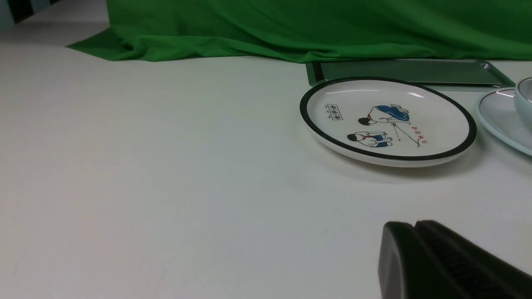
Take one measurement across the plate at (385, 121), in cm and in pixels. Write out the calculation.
Actual span ≈ 18.4 cm
Edges: (300, 109), (475, 135)
Apparent span = √((475 - 300)² + (135 - 109)²) = 177 px
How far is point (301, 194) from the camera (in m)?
0.343
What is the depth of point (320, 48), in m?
0.602
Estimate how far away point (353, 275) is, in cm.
27.2
